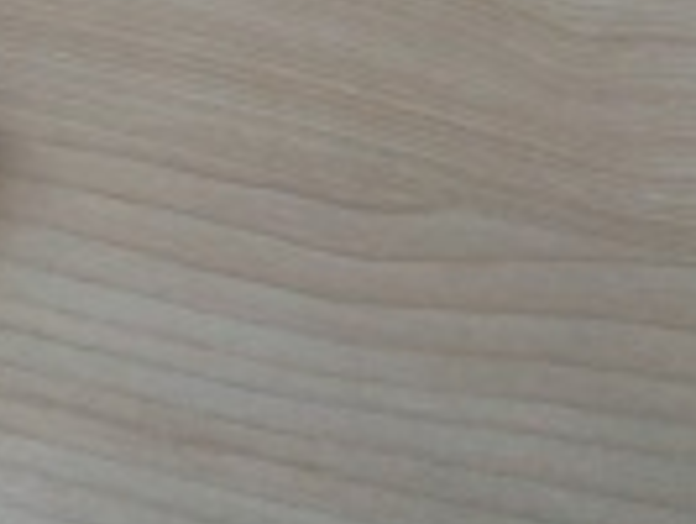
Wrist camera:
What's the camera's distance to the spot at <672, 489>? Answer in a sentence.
The spot at <672, 489> is at a depth of 0.154 m.
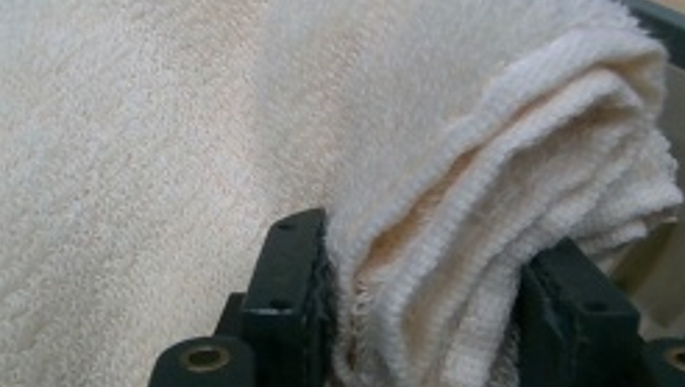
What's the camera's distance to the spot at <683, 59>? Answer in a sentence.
The spot at <683, 59> is at a depth of 0.149 m.
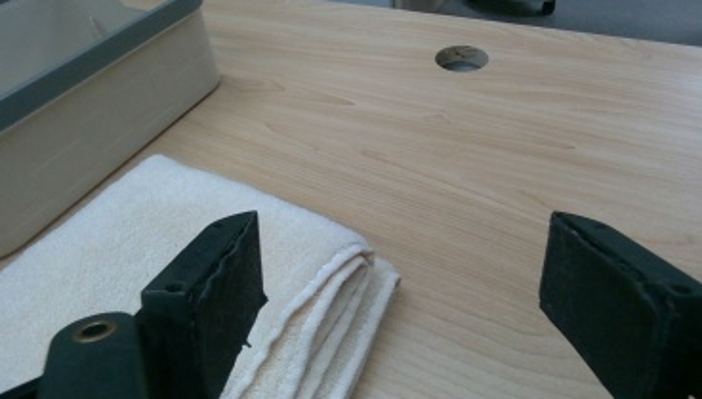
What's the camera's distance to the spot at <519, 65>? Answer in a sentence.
The spot at <519, 65> is at a depth of 0.369 m.
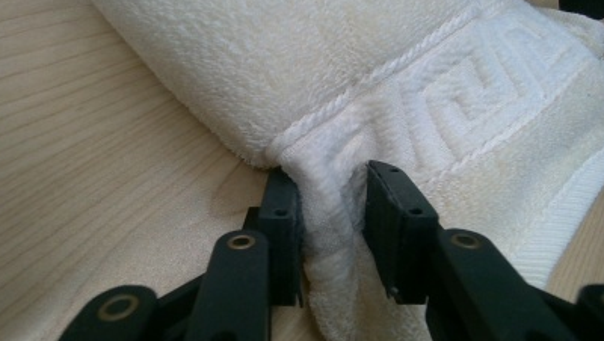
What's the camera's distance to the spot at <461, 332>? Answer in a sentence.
The spot at <461, 332> is at a depth of 0.061 m.
